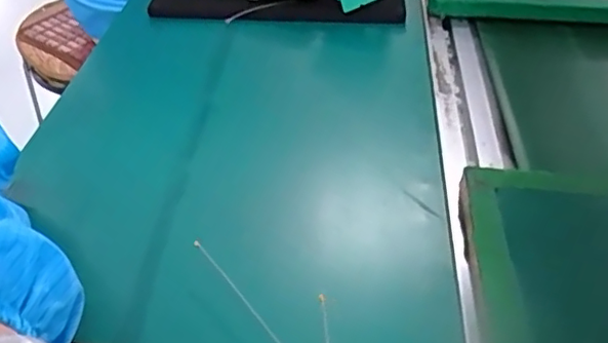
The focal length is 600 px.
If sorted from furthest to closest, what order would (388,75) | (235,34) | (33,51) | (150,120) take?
(33,51) → (150,120) → (235,34) → (388,75)

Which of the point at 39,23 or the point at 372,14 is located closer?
the point at 372,14

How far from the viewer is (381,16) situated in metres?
0.603

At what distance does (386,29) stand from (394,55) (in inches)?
2.10

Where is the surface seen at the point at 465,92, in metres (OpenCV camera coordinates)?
(0.135, -0.066, 0.517)

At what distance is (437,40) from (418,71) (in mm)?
76

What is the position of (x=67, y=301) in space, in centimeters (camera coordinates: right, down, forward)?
(-11.0, 6.0, 27.0)

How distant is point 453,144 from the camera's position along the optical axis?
0.461 m

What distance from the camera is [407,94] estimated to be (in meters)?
0.493

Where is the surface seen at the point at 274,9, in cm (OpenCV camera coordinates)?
(-3.0, -16.1, 59.5)

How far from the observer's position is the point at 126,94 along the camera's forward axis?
64.4 centimetres

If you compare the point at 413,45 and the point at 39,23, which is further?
the point at 39,23

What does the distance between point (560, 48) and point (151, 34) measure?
1.328ft

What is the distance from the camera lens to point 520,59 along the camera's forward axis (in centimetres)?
61.6

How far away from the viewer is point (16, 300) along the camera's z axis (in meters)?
0.246

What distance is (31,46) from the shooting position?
1030mm

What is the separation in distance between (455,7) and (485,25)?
3.3 cm

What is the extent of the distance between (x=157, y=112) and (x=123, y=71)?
0.193 feet

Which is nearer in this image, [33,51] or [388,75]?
[388,75]

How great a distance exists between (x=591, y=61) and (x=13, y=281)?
53.5 cm

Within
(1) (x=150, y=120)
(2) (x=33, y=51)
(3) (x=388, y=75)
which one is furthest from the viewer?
(2) (x=33, y=51)

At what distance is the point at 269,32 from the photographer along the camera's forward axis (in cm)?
56.2

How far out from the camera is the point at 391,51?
0.564m
